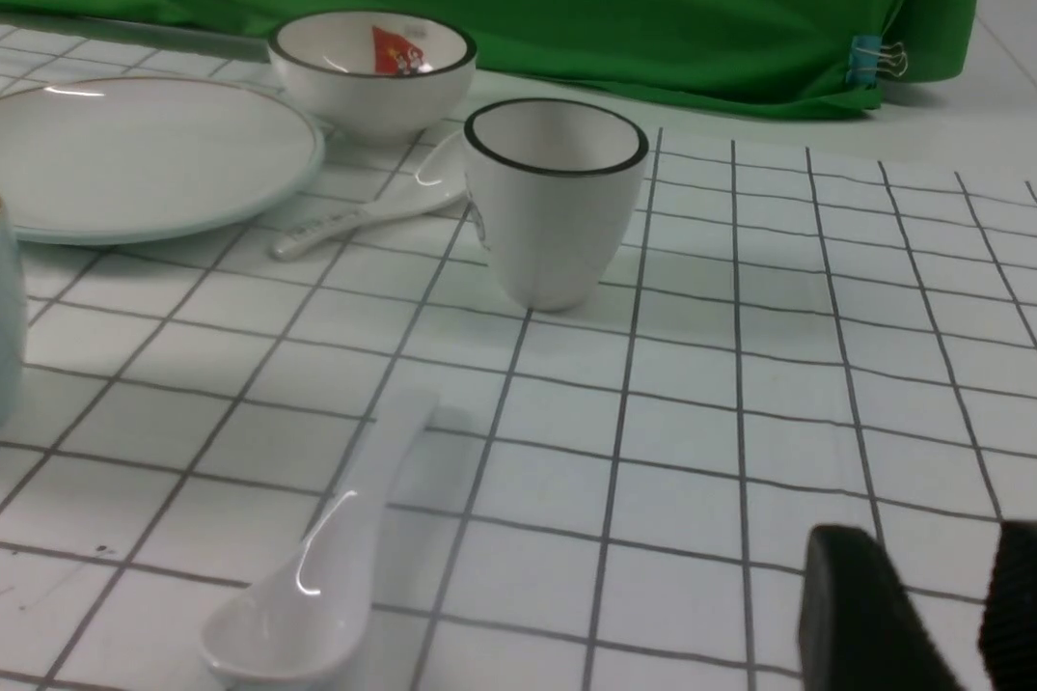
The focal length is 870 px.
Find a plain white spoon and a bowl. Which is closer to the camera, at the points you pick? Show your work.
Plain white spoon: at (284, 634), depth: about 24.8 cm
Bowl: at (343, 79), depth: about 47.2 cm
Compare the depths: 24.8 < 47.2
Closer to the camera: plain white spoon
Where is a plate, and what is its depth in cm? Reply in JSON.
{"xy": [124, 158], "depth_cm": 46.0}
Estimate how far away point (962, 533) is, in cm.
32.0
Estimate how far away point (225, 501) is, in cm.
29.5
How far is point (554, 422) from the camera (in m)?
0.345
